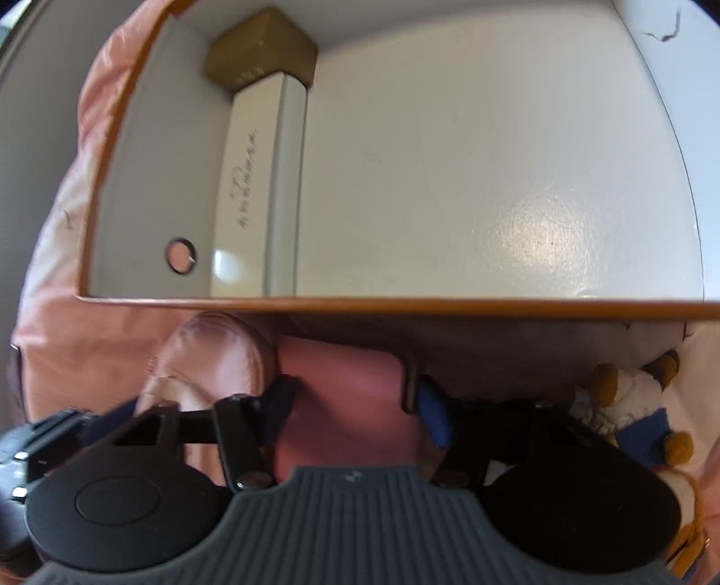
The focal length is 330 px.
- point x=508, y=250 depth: 13 centimetres
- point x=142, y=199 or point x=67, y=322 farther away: point x=67, y=322
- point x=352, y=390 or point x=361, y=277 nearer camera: point x=352, y=390
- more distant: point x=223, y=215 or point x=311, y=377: point x=223, y=215
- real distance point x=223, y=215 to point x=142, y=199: 5 centimetres
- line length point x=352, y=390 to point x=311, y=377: 2 centimetres
